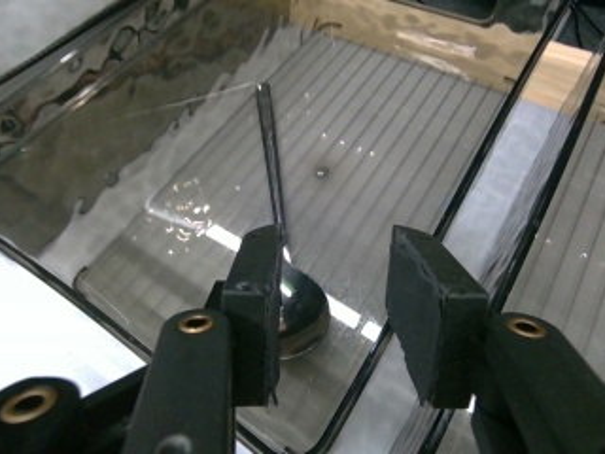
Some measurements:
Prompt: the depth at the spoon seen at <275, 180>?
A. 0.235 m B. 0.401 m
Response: A

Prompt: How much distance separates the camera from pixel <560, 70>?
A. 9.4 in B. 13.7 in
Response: A

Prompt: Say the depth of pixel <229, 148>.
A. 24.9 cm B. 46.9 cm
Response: A

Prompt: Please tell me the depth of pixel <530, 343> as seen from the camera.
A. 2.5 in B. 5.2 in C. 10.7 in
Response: A

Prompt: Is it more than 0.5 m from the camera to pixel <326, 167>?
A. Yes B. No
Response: B

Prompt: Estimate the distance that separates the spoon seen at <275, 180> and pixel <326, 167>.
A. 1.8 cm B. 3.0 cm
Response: B

